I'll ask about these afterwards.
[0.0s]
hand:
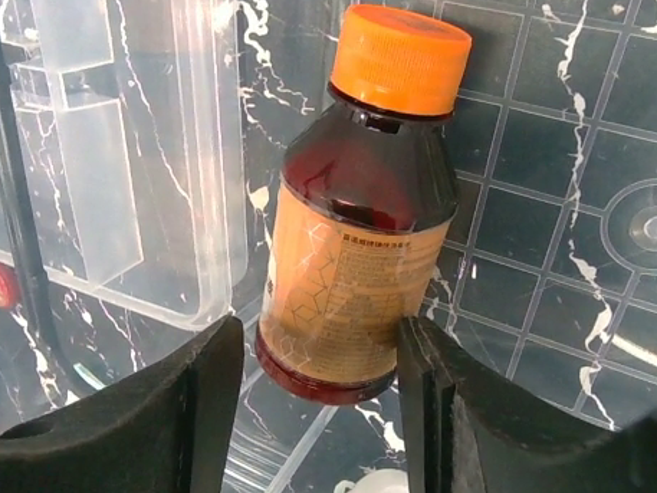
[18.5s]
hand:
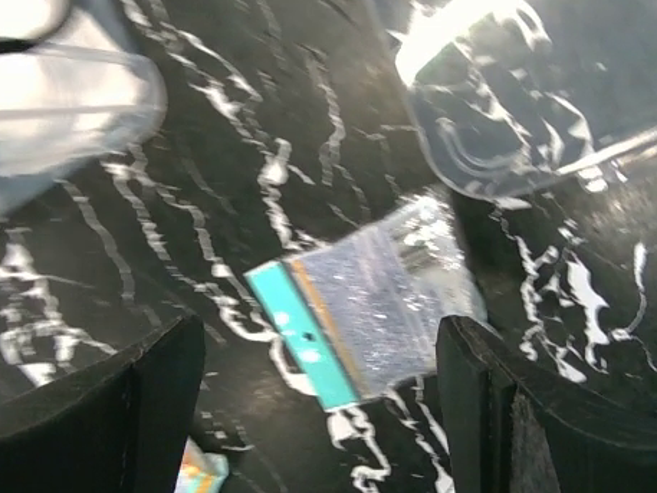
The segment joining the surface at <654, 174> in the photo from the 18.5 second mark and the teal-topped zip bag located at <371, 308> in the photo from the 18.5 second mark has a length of 4.8 inches.
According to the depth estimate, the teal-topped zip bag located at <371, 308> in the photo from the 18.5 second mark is 9.7 inches from the camera.
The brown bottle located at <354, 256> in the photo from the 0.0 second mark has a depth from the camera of 5.1 inches.
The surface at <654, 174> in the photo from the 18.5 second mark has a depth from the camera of 8.2 inches.
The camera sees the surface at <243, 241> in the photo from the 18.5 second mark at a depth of 10.5 inches.
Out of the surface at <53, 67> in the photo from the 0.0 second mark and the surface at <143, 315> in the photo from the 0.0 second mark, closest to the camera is the surface at <53, 67> in the photo from the 0.0 second mark.
